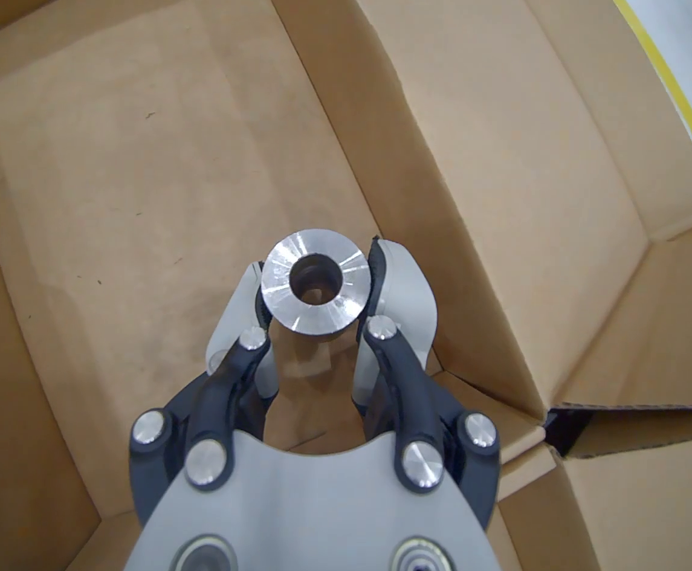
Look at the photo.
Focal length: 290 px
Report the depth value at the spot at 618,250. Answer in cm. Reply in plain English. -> Along the camera's viewing axis, the spot at 618,250 is 15.9 cm out.
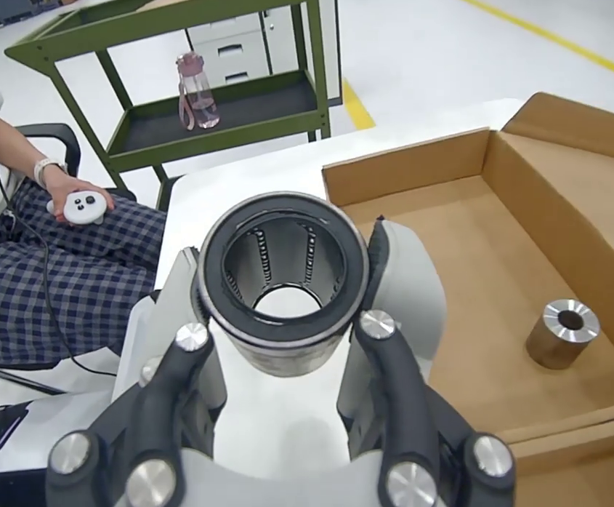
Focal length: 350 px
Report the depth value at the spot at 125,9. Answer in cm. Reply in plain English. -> Along the camera's viewing axis, the spot at 125,9 is 92.7 cm out.
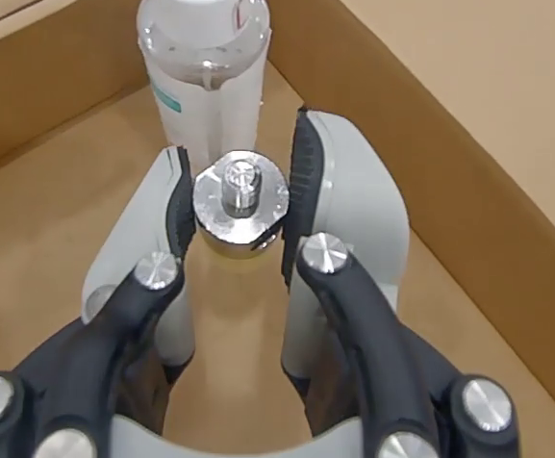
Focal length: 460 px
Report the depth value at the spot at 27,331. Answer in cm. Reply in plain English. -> Along the camera's viewing axis, the spot at 27,331 is 19.3 cm out.
